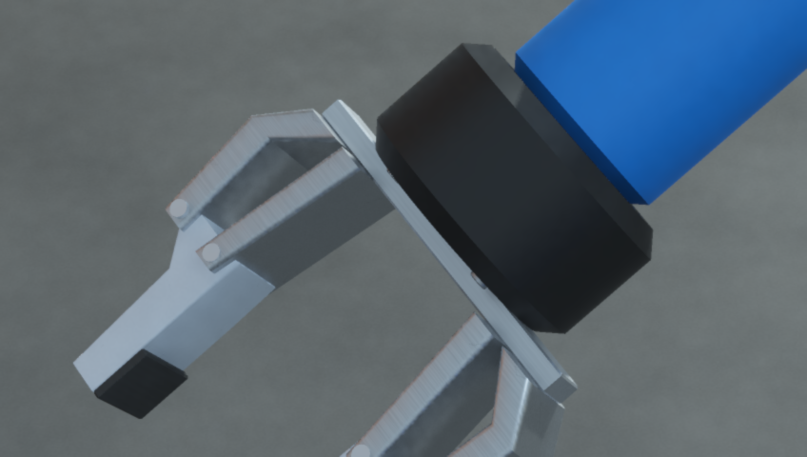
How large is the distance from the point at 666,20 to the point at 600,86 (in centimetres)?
2.0

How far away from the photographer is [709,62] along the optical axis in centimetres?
53.5

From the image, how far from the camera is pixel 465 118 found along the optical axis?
534 mm

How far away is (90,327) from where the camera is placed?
77.4 centimetres

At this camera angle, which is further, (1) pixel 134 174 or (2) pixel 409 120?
(1) pixel 134 174

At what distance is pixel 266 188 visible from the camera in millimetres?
588

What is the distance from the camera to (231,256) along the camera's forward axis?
56.8cm

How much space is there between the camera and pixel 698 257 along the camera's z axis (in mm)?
794

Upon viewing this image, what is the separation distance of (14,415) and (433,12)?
0.893ft

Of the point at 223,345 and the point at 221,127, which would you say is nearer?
the point at 223,345

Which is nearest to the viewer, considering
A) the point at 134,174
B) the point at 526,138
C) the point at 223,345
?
the point at 526,138

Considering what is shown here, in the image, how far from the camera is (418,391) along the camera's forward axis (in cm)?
53.9

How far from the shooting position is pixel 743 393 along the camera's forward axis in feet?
2.411

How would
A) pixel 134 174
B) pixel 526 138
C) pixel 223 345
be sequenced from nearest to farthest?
pixel 526 138
pixel 223 345
pixel 134 174

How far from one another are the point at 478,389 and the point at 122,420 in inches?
8.36

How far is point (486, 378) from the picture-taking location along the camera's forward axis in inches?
21.60

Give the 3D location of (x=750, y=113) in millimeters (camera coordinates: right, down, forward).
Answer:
(78, -26, 550)

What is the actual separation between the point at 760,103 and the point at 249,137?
0.120 metres

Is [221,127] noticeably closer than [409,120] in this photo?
No

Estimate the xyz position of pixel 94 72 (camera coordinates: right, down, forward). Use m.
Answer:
(-0.115, -0.058, 0.905)

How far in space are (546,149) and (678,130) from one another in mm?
32

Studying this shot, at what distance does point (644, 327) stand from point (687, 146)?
0.226m

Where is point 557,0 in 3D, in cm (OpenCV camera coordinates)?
(5.9, -8.8, 93.8)
